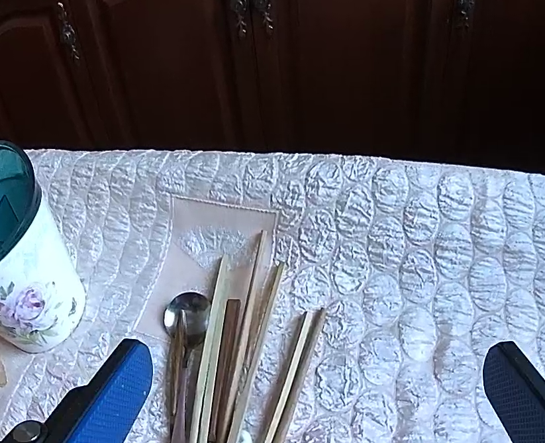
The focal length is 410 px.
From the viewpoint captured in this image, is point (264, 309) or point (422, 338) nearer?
point (422, 338)

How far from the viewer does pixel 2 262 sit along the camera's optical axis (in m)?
0.234

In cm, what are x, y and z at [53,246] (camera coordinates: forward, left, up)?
(28.5, 17.0, -1.8)

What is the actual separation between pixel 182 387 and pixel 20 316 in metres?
0.137

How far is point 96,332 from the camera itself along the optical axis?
12.22 inches

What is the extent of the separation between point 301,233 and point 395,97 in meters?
0.609

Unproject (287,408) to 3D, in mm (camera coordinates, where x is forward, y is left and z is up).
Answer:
(249, -8, -123)

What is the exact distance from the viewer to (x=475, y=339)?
0.265 metres

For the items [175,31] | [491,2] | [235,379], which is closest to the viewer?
[235,379]

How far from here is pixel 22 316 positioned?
266 mm

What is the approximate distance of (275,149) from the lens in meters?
0.952

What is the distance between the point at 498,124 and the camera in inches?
32.32

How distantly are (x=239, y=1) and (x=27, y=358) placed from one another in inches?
27.53

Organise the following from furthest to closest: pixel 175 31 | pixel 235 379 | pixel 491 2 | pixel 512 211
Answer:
pixel 175 31
pixel 491 2
pixel 512 211
pixel 235 379

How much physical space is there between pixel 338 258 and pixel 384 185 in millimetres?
71

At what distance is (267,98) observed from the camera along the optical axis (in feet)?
2.831

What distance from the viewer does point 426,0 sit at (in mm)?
662

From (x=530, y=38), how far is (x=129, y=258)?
0.842 meters

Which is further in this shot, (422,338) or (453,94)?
(453,94)

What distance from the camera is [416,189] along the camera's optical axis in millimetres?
319

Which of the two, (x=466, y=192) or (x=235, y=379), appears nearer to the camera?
(x=235, y=379)

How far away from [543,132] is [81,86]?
1115 millimetres

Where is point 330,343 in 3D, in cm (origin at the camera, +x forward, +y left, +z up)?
(28.2, -4.1, -8.8)
